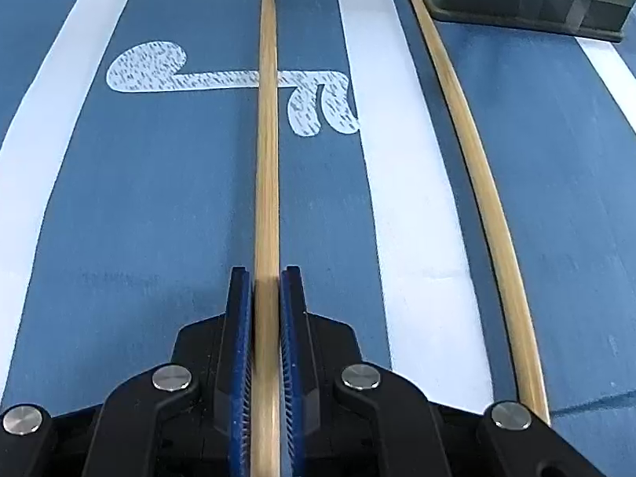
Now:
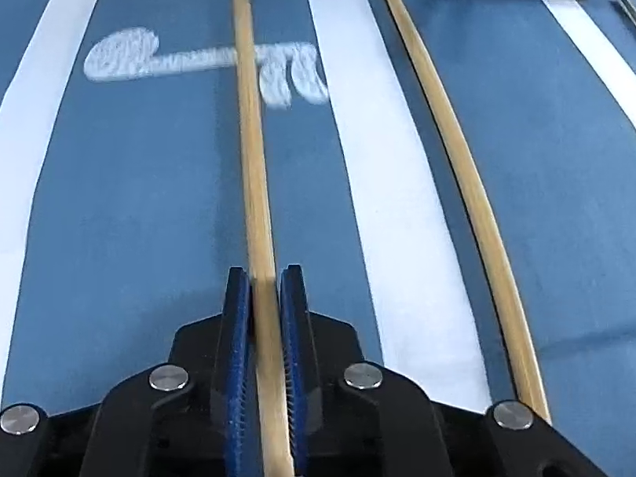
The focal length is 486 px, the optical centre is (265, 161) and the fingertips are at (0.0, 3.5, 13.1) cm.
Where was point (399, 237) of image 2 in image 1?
[421, 287]
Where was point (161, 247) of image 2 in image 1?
[174, 275]
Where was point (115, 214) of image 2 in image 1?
[128, 237]
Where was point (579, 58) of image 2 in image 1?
[610, 103]
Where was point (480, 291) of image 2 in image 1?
[497, 336]
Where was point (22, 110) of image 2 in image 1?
[39, 117]
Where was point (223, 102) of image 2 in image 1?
[244, 122]
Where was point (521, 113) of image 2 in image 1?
[551, 159]
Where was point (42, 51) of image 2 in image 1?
[63, 57]
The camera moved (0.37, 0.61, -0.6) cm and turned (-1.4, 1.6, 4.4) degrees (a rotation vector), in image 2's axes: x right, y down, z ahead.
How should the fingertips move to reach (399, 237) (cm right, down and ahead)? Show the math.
Same point in image 1: (421, 287)
Lens distortion: too large to triangulate
Depth ~ 13.9 cm
Right of the camera ~ 4.0 cm
Down from the camera ~ 2.3 cm
From the fingertips = (right, down, depth) - fingertips = (4.0, 2.3, 13.9) - (0.0, 3.5, 13.1) = (4.0, -1.2, 0.8) cm
Is that point where the fingertips would close? maybe
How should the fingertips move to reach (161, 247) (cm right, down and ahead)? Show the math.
Same point in image 1: (174, 275)
Lens distortion: too large to triangulate
Depth ~ 13.9 cm
Right of the camera = (x - centre x) * depth / focal length = (161 - 265) * 13.9 / 486 = -3.0 cm
Down from the camera = (y - centre y) * depth / focal length = (247 - 161) * 13.9 / 486 = 2.5 cm
From the fingertips = (right, down, depth) - fingertips = (-3.0, 2.5, 13.9) - (0.0, 3.5, 13.1) = (-3.0, -1.0, 0.8) cm
Is that point where the fingertips would close? maybe
